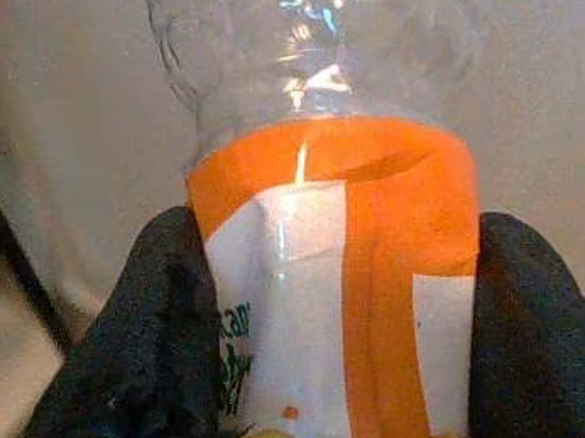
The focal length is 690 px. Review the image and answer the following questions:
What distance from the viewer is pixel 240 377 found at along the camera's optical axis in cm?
7.4

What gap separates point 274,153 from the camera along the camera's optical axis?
0.078 meters

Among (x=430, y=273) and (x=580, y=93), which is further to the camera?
(x=580, y=93)

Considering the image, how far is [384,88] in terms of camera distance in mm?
88

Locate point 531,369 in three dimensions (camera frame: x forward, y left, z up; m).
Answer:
(0.067, -0.023, -0.014)

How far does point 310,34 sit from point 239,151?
22mm

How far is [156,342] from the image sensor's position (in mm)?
68

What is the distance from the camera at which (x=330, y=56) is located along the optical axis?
89mm

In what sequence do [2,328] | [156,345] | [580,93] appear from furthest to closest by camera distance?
1. [2,328]
2. [580,93]
3. [156,345]

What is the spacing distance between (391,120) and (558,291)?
0.026 metres

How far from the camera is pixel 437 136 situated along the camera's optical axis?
0.081m

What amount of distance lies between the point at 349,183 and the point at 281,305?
1.5 cm

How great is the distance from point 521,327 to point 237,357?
0.030m

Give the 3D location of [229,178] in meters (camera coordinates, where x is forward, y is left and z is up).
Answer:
(0.082, 0.008, 0.005)

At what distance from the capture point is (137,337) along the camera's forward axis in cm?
6.9

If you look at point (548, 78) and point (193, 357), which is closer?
point (193, 357)

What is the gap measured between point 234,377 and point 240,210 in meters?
0.019

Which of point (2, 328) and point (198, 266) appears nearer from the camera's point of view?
point (198, 266)

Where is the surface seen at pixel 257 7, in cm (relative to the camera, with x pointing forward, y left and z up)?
(9.6, 0.5, 3.0)

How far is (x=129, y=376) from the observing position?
0.064 metres

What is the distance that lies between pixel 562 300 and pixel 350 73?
0.037m

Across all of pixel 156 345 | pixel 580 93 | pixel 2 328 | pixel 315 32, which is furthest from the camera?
pixel 2 328

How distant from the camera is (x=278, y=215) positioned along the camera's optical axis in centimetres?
7.5
